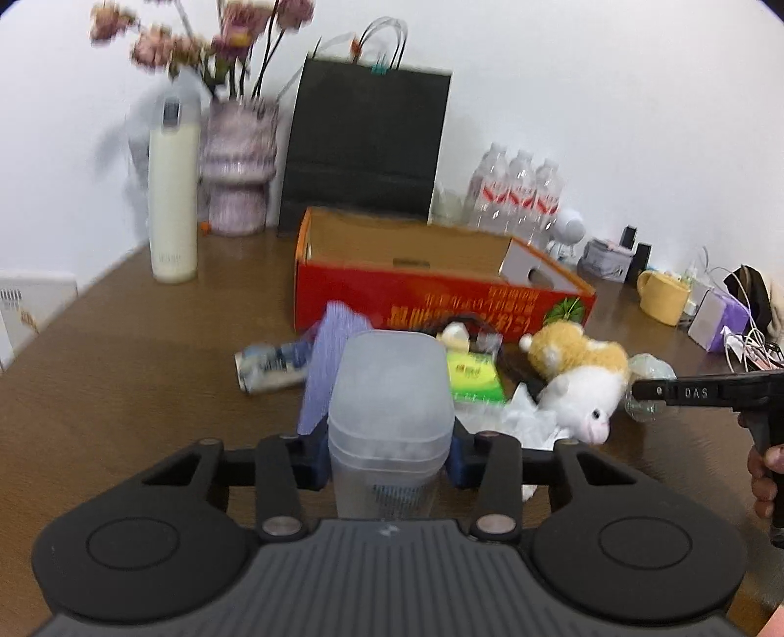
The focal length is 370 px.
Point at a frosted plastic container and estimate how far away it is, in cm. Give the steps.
Pixel: (389, 406)
Edges: (327, 422), (453, 428)
Apparent span = sqrt((453 - 327)**2 + (428 - 422)**2) = 126 px
Actual span ~ 3.7 cm
Depth = focal length * actual span / apparent span = 370 * 3.7 / 126 = 10.9 cm
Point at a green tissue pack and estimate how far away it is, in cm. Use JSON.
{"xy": [473, 377], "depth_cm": 28.1}
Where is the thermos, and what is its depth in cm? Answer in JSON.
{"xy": [174, 195], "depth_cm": 34.7}
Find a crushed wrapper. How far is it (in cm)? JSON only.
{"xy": [269, 368], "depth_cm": 26.0}
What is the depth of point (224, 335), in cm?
31.3
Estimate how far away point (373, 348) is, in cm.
12.8
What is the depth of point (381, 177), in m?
0.57
